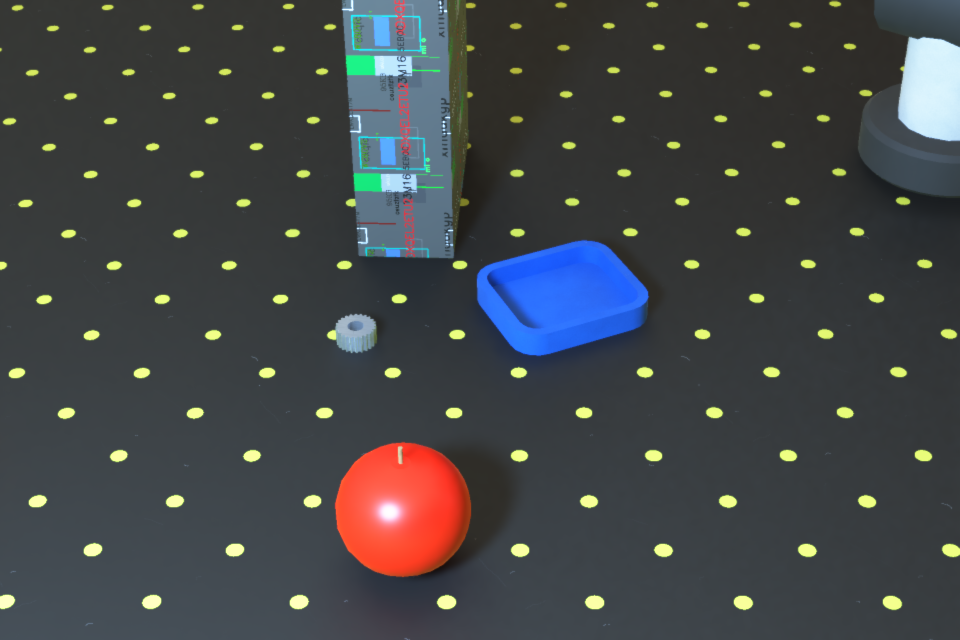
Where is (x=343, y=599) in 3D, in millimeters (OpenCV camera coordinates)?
(-73, 149, 912)

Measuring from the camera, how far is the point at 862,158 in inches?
49.54

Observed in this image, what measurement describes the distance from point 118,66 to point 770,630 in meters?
0.771

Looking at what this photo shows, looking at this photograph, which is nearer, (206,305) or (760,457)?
(760,457)

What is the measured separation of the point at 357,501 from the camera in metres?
0.892

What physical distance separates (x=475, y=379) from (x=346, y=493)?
18.4 centimetres

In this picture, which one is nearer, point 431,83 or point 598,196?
point 431,83

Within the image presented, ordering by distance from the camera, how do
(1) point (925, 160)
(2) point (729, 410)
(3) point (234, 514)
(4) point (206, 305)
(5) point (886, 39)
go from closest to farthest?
(3) point (234, 514) → (2) point (729, 410) → (4) point (206, 305) → (1) point (925, 160) → (5) point (886, 39)

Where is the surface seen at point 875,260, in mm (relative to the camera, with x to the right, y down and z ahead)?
(269, -41, 1161)

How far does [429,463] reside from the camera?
90.1 cm

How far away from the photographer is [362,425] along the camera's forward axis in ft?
3.371

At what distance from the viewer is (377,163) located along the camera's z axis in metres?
1.126

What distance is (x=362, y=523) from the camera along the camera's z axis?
88.9 centimetres

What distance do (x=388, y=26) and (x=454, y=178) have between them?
0.133m

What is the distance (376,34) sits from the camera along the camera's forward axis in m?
1.070

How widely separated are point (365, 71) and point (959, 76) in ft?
1.377

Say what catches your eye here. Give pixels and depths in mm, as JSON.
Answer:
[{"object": "tray", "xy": [561, 297], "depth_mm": 1126}]

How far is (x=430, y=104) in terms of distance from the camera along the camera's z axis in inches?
43.20
